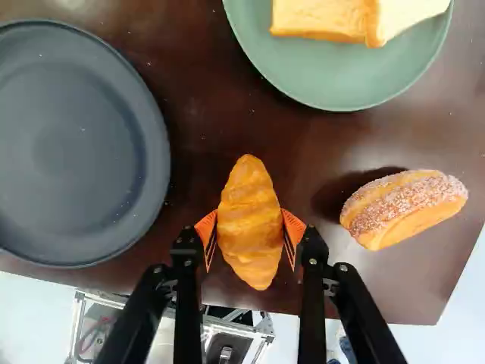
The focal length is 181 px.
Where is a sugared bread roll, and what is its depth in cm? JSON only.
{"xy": [405, 208], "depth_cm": 17.9}
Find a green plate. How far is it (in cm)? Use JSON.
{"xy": [333, 84], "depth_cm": 19.9}
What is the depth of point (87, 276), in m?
0.224
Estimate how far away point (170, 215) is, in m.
0.220
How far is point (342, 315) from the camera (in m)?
0.111
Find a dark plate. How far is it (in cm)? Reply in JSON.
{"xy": [72, 145], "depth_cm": 19.1}
